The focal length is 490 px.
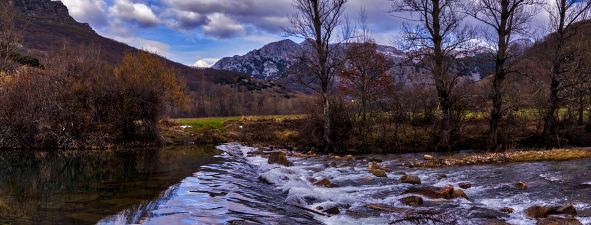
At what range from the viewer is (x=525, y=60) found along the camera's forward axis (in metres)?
21.6

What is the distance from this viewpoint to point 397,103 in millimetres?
25697

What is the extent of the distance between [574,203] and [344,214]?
503cm

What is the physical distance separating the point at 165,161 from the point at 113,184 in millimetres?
6837

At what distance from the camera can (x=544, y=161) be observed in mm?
16417

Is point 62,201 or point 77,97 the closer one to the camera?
point 62,201

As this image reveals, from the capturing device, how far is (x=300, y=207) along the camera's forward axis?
11.7 meters

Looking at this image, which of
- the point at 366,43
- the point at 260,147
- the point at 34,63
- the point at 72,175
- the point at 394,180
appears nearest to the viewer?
the point at 394,180

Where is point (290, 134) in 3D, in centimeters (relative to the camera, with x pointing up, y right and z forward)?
(-135, -1, 3115)

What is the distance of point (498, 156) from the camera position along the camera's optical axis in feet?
58.4

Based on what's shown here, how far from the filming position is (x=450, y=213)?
31.2 feet

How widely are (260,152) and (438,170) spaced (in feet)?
36.5

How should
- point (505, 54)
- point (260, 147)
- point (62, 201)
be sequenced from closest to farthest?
point (62, 201)
point (505, 54)
point (260, 147)

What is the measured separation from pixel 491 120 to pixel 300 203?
13622 mm

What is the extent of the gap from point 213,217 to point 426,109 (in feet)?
59.1

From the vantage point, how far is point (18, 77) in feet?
94.5

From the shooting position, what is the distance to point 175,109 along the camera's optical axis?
158 ft

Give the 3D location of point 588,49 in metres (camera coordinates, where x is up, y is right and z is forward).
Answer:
(3.10, 14.53, 21.75)

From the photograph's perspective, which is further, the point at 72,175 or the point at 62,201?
the point at 72,175

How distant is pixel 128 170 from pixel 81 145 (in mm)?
11289

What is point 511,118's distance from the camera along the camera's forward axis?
2339 cm

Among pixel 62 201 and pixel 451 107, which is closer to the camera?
pixel 62 201

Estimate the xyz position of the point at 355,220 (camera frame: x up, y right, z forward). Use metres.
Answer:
(-2.20, 1.30, 10.12)
